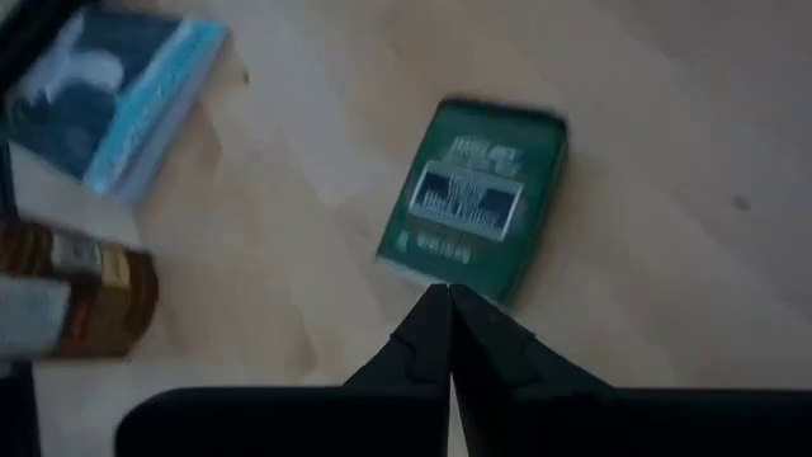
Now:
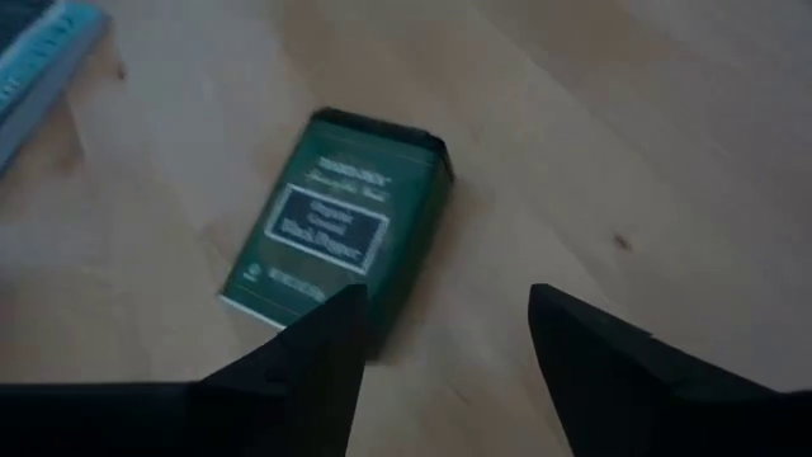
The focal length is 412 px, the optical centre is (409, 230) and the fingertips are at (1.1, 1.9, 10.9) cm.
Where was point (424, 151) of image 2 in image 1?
[549, 130]
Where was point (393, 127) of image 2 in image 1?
[517, 110]
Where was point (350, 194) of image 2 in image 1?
[485, 169]
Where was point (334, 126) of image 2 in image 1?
[463, 113]
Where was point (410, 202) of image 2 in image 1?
[540, 173]
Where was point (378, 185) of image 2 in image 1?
[510, 161]
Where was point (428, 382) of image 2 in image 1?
[555, 327]
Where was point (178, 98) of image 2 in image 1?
[300, 96]
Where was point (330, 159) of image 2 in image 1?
[463, 140]
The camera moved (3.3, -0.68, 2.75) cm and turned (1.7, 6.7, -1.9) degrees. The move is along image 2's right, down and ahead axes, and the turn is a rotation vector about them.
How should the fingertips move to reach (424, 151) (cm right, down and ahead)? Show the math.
In image 1: (549, 130)
Lens distortion: small
Corrected for the turn = (549, 130) rotated by (-1.7, -6.7, 1.9) degrees = (499, 150)
Parallax in x = 499 - 424 = 75 px
Pixels from centre = 499 - 409 = 90 px
Depth = (focal length · move right - pixels from centre · move ahead) / parallax = (412 · 3.3 - 90 · 2.75) / 75 = (1359.6 - 247.5) / 75 = 1112.1 / 75 = 14.8 cm
Right of the camera = (x - centre x) · depth / focal length = (424 - 409) · 14.8 / 412 = 0.5 cm
Down from the camera = (y - centre y) · depth / focal length = (151 - 230) · 14.8 / 412 = -2.8 cm
From the fingertips = (right, down, depth) - fingertips = (0.5, -2.8, 14.8) - (1.1, 1.9, 10.9) = (-0.6, -4.7, 3.9) cm
Between the fingers? no
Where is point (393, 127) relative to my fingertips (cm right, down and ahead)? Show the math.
In image 1: (517, 110)
Lens distortion: small
Corrected for the turn = (517, 110) rotated by (-1.7, -6.7, 1.9) degrees = (470, 129)
Parallax in x = 470 - 393 = 77 px
Pixels from centre = 470 - 409 = 61 px
Depth = (focal length · move right - pixels from centre · move ahead) / parallax = (412 · 3.3 - 61 · 2.75) / 77 = (1359.6 - 167.75) / 77 = 1191.85 / 77 = 15.5 cm
Right of the camera = (x - centre x) · depth / focal length = (393 - 409) · 15.5 / 412 = -0.6 cm
Down from the camera = (y - centre y) · depth / focal length = (127 - 230) · 15.5 / 412 = -3.9 cm
From the fingertips = (right, down, depth) - fingertips = (-0.6, -3.9, 15.5) - (1.1, 1.9, 10.9) = (-1.7, -5.8, 4.6) cm
Between the fingers? no
